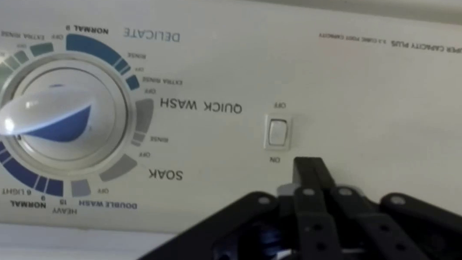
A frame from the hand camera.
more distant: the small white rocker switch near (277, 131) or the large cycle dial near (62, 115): small white rocker switch
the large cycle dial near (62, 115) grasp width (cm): 6.5
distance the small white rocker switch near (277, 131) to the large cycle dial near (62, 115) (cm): 11.2
